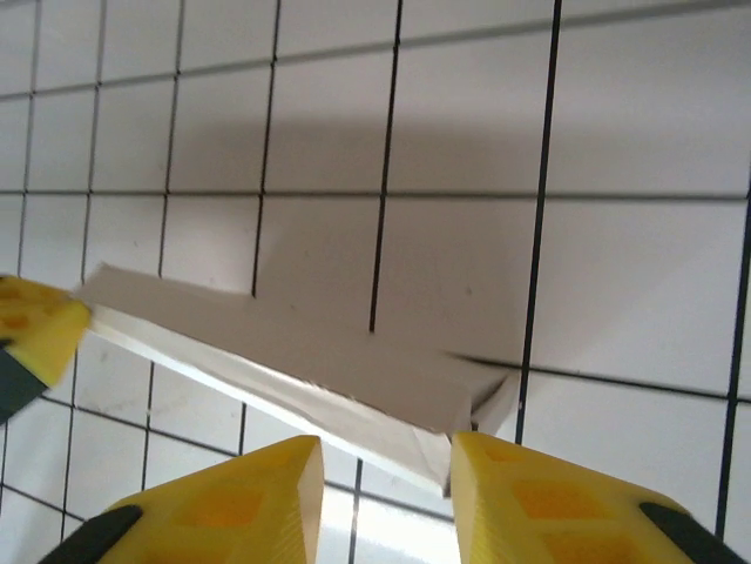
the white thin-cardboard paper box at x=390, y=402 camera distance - 152 mm
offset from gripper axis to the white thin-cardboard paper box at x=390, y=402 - 3 mm right, then 29 mm down
